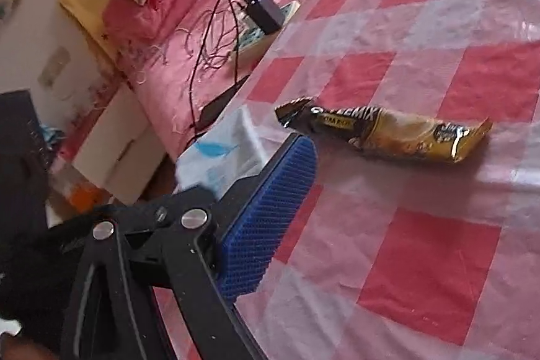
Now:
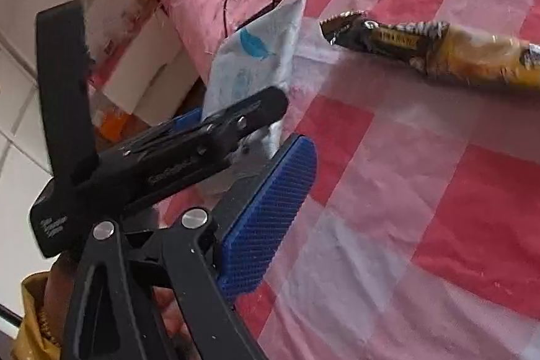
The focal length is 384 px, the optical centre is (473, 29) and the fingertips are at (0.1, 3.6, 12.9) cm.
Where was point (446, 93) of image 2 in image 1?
[379, 166]
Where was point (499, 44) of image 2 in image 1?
[418, 124]
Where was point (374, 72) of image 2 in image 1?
[322, 150]
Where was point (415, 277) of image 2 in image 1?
[361, 317]
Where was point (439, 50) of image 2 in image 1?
[371, 130]
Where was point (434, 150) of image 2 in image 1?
[372, 213]
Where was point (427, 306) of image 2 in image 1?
[372, 339]
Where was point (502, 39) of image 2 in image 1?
[421, 120]
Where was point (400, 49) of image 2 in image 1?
[340, 131]
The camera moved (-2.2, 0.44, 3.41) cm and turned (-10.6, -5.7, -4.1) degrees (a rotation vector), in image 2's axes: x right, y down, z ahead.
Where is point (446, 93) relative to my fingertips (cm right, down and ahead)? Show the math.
Same point in image 1: (379, 166)
Lens distortion: too large to triangulate
Depth ≈ 17.7 cm
Right of the camera = (x − centre x) × depth ÷ focal length = (446 − 473) × 17.7 ÷ 384 = -1.2 cm
Down from the camera = (y − centre y) × depth ÷ focal length = (93 − 29) × 17.7 ÷ 384 = 2.9 cm
Offset = (right, down, depth) − fingertips = (-1.2, 2.9, 17.7) − (0.1, 3.6, 12.9) = (-1.3, -0.7, 4.8) cm
Is that point where the fingertips would close? no
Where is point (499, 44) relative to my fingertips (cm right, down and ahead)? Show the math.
Same point in image 1: (418, 124)
Lens distortion: small
Without the rotation = (418, 124) rotated by (10.6, 5.7, 4.1) degrees = (454, 48)
Parallax in x = 454 − 499 = -45 px
Pixels from centre = 454 − 473 = -19 px
Depth = (focal length × move right − pixels from centre × move ahead) ÷ parallax = (384 × (-2.2) − (-19) × 3.41) ÷ (-45) = (-844.8 − (-64.79)) ÷ (-45) = -780.01 ÷ (-45) = 17.3 cm
Right of the camera = (x − centre x) × depth ÷ focal length = (499 − 473) × 17.3 ÷ 384 = 1.2 cm
Down from the camera = (y − centre y) × depth ÷ focal length = (44 − 29) × 17.3 ÷ 384 = 0.7 cm
Offset = (right, down, depth) − fingertips = (1.2, 0.7, 17.3) − (0.1, 3.6, 12.9) = (1.1, -2.9, 4.4) cm
Is that point where the fingertips would close? no
